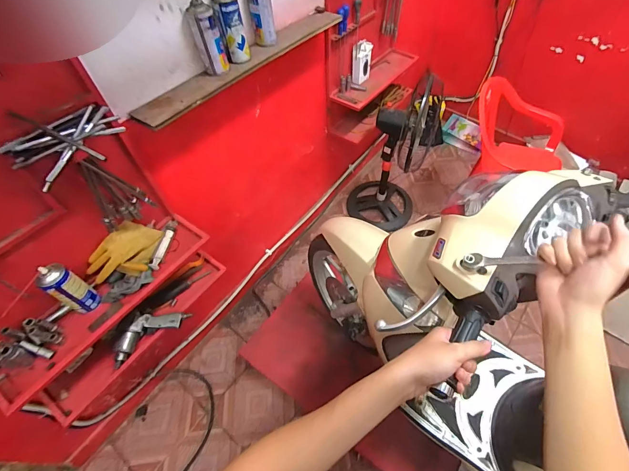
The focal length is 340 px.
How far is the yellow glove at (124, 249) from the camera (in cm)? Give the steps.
Opposite edges: (87, 275), (162, 231)
True size ~ 24.1 cm
Size in pixels = sqrt((162 - 87)**2 + (275 - 231)**2) = 87 px
Depth = focal length * true size / size in pixels = 340 * 24.1 / 87 = 94.2 cm
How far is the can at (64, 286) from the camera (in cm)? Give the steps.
Opposite edges: (38, 267), (96, 308)
True size ~ 17.8 cm
Size in pixels = sqrt((96 - 38)**2 + (308 - 267)**2) = 71 px
Depth = focal length * true size / size in pixels = 340 * 17.8 / 71 = 85.2 cm
